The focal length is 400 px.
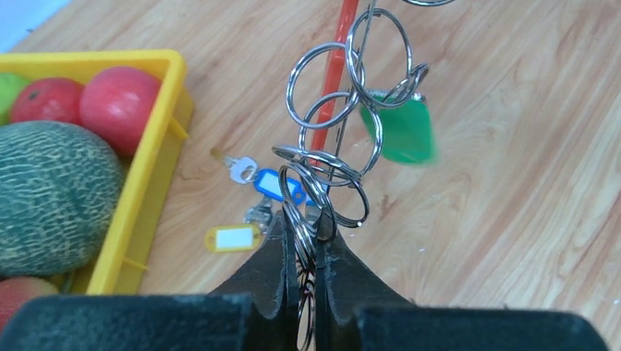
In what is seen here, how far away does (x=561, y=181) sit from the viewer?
308 millimetres

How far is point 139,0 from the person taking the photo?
1.637 feet

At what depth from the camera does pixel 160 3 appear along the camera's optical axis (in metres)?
0.49

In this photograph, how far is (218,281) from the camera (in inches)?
12.55

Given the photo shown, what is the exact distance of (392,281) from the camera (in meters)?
0.30

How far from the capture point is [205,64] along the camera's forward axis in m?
0.43

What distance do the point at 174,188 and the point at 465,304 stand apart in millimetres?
260

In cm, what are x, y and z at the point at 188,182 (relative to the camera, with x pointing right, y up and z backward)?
(-11.2, -0.6, -36.5)

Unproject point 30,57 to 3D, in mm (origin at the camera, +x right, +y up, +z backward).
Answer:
(-274, 115, -386)

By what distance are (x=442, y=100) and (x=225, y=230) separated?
8.73 inches

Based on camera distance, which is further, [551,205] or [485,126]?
[485,126]

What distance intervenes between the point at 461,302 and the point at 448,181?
95 millimetres

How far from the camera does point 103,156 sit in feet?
0.97

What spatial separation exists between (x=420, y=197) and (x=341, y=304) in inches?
10.49

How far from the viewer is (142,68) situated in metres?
0.36

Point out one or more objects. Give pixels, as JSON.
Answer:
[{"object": "green tag", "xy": [400, 128]}, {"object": "thin split rings", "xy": [327, 125]}]

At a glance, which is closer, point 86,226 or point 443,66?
point 86,226

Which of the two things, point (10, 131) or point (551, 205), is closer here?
point (10, 131)
